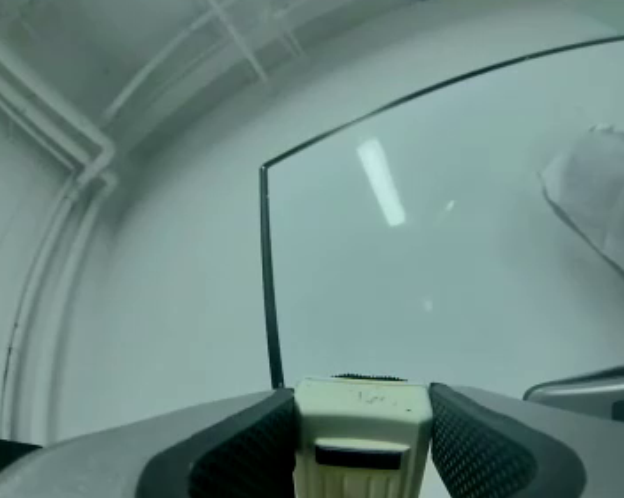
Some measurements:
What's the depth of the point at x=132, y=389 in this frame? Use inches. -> 39.3 in.
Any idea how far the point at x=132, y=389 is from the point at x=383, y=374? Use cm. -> 121.7 cm.
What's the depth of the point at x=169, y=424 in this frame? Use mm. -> 72 mm.
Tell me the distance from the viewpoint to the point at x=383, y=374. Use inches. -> 10.9 in.
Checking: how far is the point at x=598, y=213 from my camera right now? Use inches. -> 8.7 in.
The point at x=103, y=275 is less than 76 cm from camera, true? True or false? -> False.
